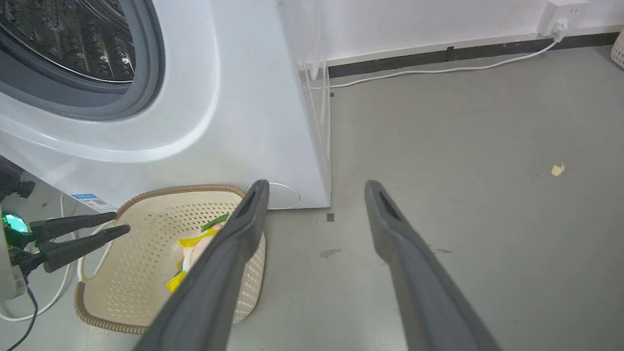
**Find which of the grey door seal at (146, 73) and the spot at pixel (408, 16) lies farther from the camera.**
spot at pixel (408, 16)

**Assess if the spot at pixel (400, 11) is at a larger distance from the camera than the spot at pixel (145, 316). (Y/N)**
Y

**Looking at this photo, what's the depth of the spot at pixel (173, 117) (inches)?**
14

